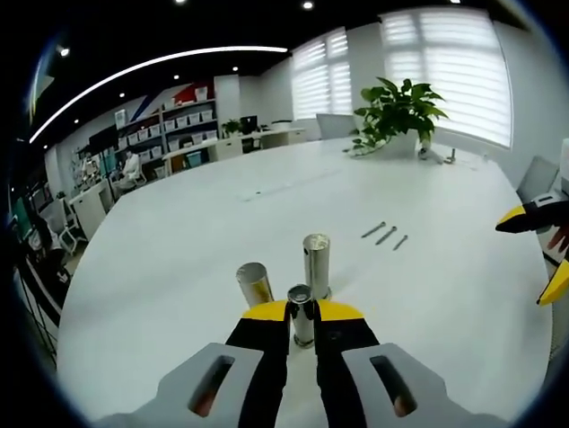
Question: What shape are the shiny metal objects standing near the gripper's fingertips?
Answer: Cylindrical

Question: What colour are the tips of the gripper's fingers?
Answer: The fingertips are yellow.

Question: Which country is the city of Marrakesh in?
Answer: Marrakesh is in Morocco.

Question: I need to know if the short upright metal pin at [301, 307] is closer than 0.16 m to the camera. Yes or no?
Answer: Yes.

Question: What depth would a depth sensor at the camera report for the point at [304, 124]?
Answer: 3.51 m.

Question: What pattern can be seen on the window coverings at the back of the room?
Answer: They have horizontal stripes.

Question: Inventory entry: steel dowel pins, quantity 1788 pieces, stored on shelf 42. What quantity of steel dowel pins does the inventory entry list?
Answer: 1788 pieces

